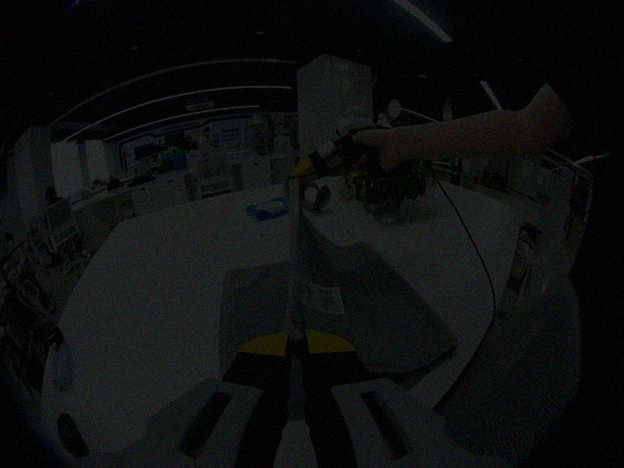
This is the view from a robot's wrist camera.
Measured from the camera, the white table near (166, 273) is 0.437 m away.
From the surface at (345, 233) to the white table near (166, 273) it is 0.520 m.
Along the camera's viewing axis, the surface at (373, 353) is 0.259 m out.
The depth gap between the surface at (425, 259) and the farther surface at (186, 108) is 4.063 m.
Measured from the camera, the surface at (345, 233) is 0.613 m away.
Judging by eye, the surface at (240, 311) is 0.344 m from the camera.
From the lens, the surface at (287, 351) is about 0.087 m away.
